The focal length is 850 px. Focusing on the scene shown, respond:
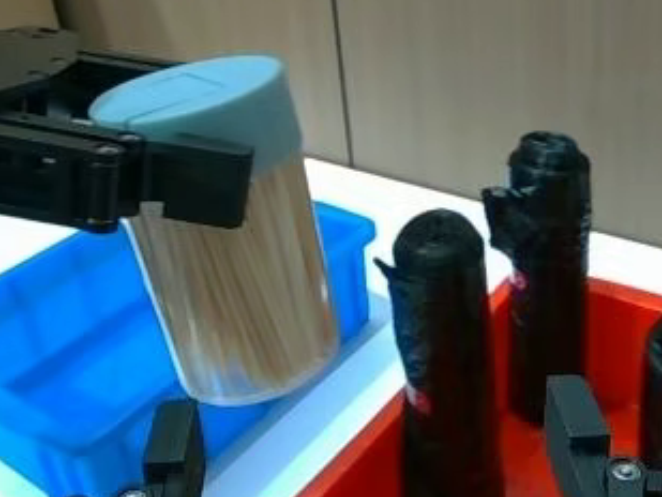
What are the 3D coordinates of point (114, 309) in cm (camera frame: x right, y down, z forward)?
(-15.0, 4.1, 60.0)

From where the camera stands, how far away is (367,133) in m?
0.746

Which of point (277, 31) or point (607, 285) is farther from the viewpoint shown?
point (277, 31)

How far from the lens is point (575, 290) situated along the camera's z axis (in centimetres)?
42.5

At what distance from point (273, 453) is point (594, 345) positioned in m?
0.186

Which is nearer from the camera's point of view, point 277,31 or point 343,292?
point 343,292

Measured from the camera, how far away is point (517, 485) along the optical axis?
1.438 ft

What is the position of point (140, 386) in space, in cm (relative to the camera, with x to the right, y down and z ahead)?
(-11.9, 8.5, 54.5)

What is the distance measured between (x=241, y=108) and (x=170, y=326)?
62mm

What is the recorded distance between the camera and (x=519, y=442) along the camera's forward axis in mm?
460

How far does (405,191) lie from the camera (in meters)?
0.729

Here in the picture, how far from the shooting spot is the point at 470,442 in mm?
369

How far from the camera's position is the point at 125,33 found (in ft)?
2.981

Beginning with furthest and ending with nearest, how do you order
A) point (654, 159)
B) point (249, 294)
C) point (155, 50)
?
1. point (155, 50)
2. point (654, 159)
3. point (249, 294)

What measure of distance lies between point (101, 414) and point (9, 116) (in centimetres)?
36.9

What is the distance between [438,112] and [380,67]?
0.210 feet

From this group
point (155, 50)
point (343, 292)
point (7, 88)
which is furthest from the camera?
point (155, 50)

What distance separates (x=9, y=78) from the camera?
195 mm

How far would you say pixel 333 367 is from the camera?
0.538 meters

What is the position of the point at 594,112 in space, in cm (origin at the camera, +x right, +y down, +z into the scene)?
(19.0, -9.8, 59.5)

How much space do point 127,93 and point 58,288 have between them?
0.374m

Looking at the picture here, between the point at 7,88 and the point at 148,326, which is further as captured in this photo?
the point at 148,326
